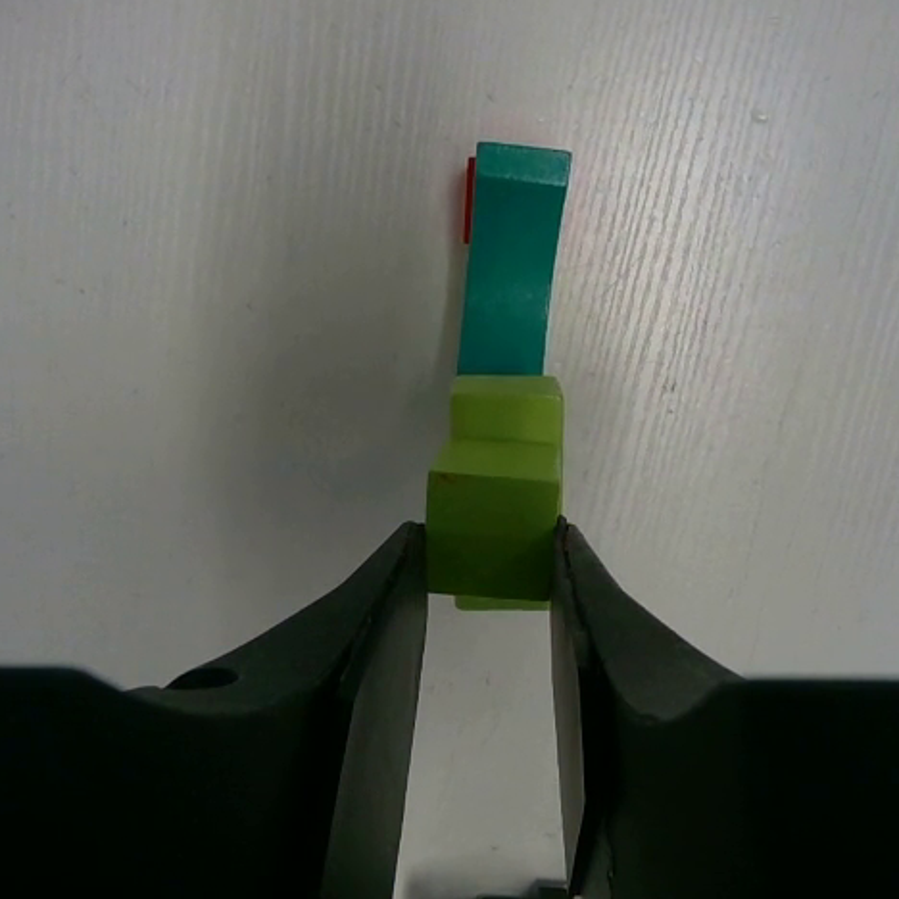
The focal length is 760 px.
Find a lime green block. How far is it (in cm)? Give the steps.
Position in the image: (519, 408)
Opposite edges: (452, 412), (563, 412)
Apparent size = 563 - 452 = 111 px
Actual size ~ 2.4 cm
Distance = focal length * actual size / apparent size = 760 * 2.4 / 111 = 16.4 cm
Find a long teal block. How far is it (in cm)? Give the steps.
Position in the image: (519, 181)
Opposite edges: (469, 257), (553, 265)
Apparent size = sqrt((553 - 469)**2 + (265 - 257)**2) = 84 px
Actual size ~ 2.3 cm
Distance = focal length * actual size / apparent size = 760 * 2.3 / 84 = 20.8 cm
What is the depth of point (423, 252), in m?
0.24
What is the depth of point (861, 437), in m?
0.26
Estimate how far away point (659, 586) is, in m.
0.28
